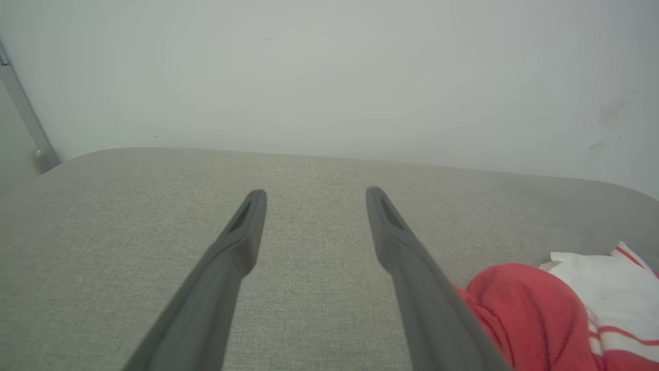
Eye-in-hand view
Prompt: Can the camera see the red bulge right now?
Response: yes

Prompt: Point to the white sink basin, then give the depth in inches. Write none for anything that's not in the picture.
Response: none

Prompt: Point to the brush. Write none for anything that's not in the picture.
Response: none

